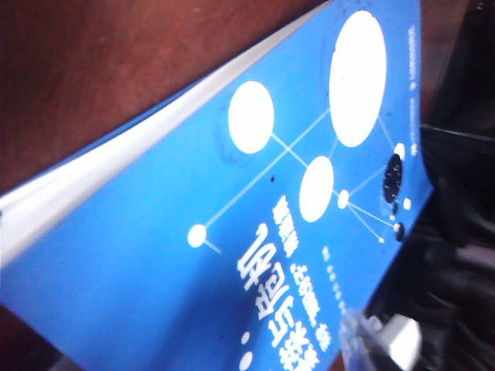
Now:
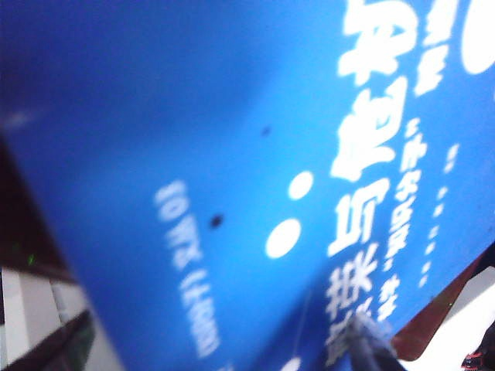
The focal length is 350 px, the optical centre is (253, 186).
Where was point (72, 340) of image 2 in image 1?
on the gripper
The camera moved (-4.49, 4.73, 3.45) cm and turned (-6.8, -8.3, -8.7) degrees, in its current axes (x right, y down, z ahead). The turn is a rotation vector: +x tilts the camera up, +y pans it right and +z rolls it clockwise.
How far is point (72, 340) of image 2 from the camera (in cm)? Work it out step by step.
In image 1: it moves with the camera, so can't triangulate
Depth by eye ≈ 8.0 cm
